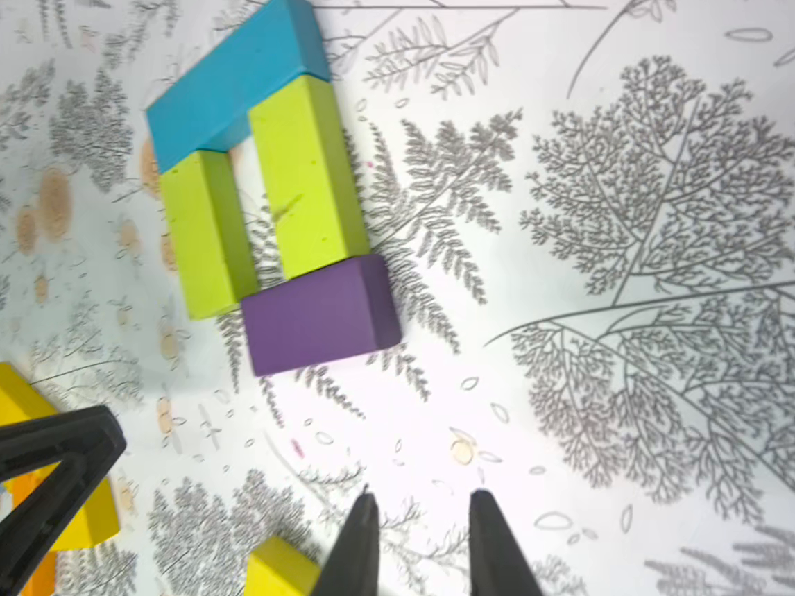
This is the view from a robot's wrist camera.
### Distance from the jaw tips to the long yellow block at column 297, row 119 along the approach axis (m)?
0.096 m more.

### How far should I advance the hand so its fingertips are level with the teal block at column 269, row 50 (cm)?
Roughly 11.1 cm ahead of the tips.

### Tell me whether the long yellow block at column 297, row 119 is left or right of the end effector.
My answer: left.

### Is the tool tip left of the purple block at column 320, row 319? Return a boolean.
False

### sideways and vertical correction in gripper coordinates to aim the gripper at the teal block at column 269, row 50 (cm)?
Move 5.3 cm to the left and 7.4 cm up.

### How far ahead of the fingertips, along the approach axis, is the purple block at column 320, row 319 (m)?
About 0.068 m, forward only.

